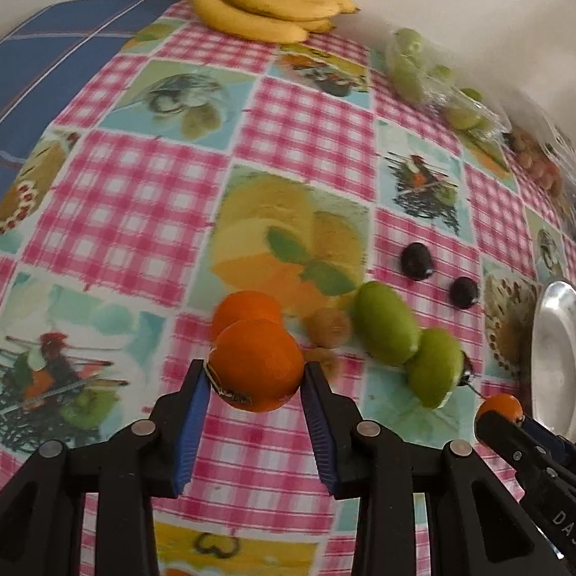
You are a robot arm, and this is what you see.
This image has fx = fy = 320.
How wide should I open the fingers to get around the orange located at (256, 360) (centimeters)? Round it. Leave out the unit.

3

